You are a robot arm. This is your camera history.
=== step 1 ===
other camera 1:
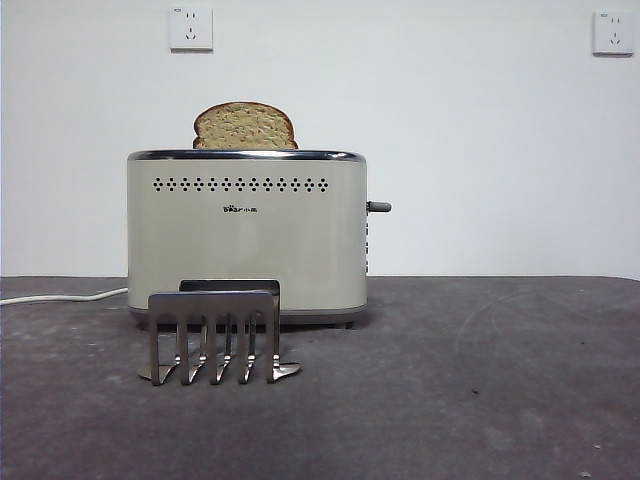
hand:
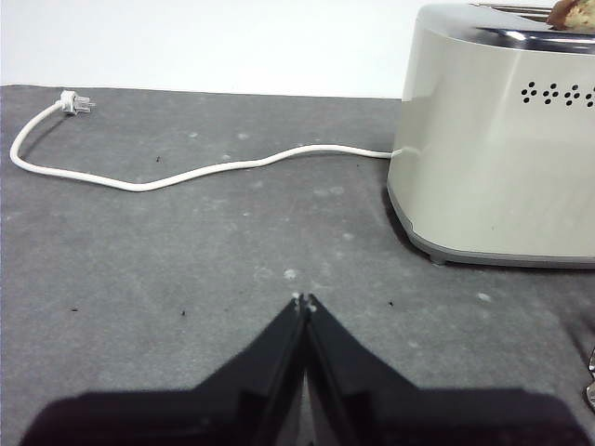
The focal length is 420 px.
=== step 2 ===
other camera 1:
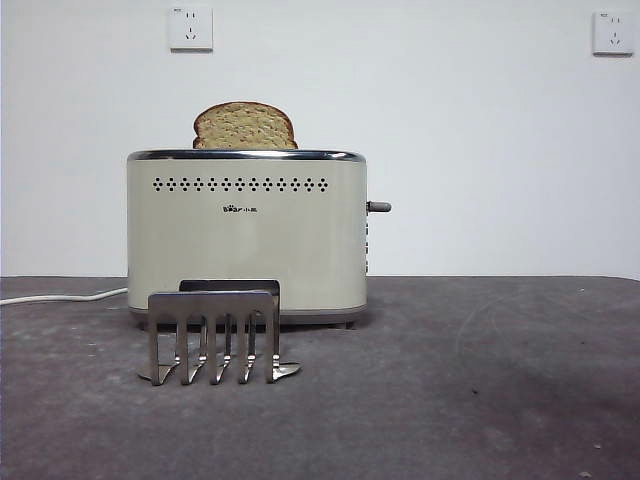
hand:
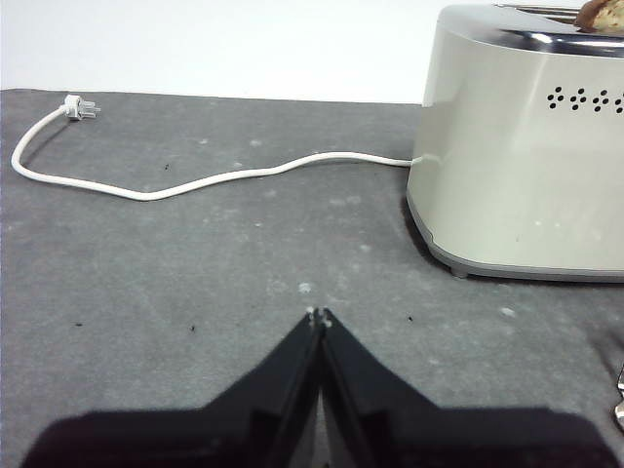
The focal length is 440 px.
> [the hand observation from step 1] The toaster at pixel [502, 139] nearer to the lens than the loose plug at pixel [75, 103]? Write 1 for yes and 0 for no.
1
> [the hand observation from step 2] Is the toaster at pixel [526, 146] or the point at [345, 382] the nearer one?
the point at [345, 382]
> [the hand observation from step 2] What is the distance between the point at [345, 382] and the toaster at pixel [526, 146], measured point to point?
around 9.5 in
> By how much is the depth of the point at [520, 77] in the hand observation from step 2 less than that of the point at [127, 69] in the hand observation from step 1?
17.2 in
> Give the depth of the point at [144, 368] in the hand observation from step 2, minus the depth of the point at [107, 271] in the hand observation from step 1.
-2.3 in
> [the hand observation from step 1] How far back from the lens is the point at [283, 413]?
around 3.6 in
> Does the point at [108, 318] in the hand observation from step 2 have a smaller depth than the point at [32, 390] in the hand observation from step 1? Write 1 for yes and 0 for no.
0
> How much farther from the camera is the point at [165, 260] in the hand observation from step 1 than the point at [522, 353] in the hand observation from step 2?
1.9 in
